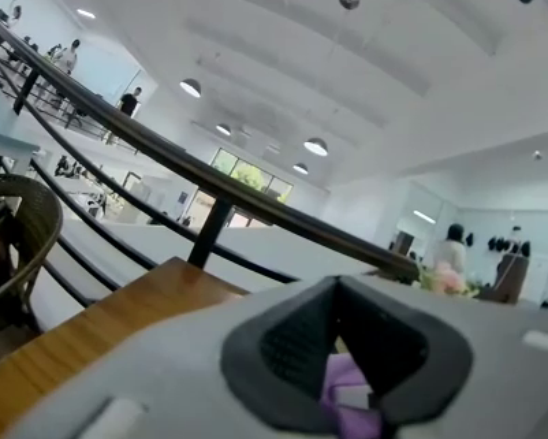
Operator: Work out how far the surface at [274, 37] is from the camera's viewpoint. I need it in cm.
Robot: Close to 340.1 centimeters.
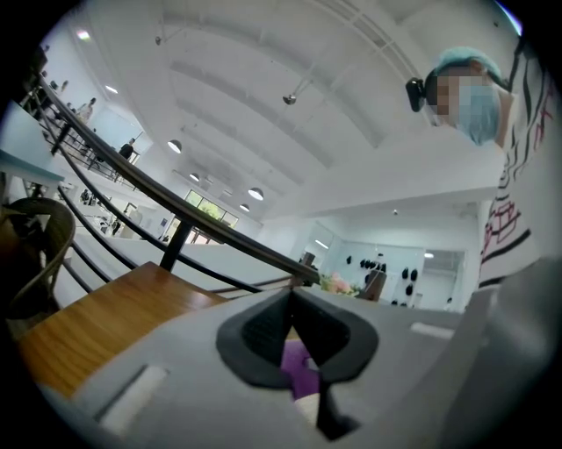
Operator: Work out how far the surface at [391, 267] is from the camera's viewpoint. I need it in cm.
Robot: Close to 322.2 centimeters.
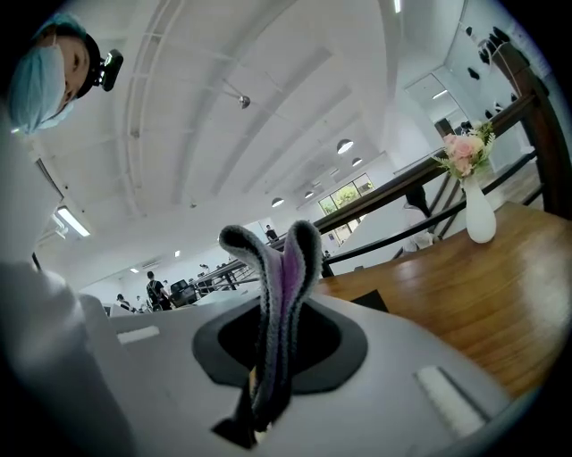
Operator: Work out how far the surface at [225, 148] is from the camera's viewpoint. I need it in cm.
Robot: Close to 355.7 centimeters.
